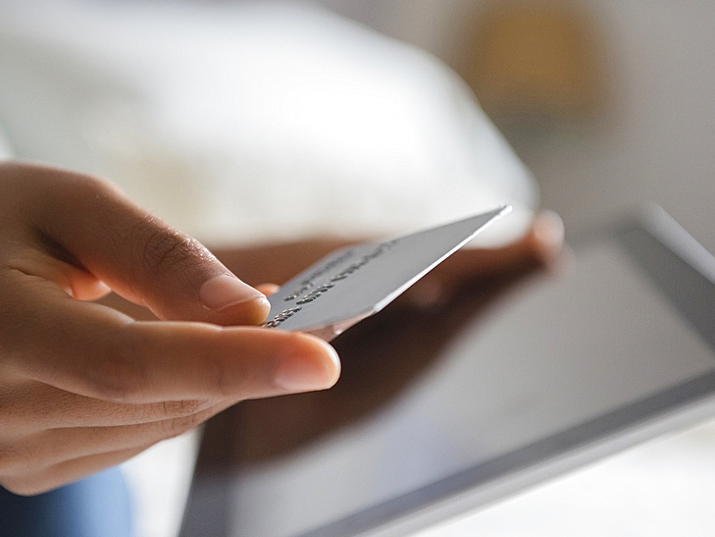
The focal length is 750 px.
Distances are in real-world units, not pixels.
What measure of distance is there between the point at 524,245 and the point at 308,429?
27 cm

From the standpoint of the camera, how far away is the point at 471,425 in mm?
349

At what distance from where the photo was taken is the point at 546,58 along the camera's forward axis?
223 centimetres

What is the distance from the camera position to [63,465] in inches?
9.8

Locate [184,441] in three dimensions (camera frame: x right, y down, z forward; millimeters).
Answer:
(-195, 195, 839)

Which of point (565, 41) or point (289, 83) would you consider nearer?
point (289, 83)

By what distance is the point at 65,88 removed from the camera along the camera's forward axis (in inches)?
45.4

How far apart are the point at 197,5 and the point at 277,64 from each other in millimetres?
734

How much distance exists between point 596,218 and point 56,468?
236 centimetres

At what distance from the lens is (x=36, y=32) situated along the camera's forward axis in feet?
3.96

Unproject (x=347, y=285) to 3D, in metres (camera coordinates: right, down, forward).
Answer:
(0.00, 0.00, 0.21)

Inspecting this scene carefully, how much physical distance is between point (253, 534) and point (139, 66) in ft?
3.31

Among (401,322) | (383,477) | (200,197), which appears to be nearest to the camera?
(383,477)

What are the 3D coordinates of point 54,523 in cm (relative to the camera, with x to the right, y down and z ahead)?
(-13, 11, 31)

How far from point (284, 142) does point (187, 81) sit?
21 cm

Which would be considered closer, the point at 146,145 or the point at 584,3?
the point at 146,145

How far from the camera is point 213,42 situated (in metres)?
1.35

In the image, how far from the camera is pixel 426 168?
127 cm

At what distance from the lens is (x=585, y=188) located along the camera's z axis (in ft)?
7.91

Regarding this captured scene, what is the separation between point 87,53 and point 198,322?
110 cm

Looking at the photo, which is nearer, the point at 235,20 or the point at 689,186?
the point at 235,20

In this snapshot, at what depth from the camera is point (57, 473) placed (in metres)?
0.25

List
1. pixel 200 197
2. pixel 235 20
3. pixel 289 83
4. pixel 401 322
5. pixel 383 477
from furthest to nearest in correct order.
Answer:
pixel 235 20
pixel 289 83
pixel 200 197
pixel 401 322
pixel 383 477
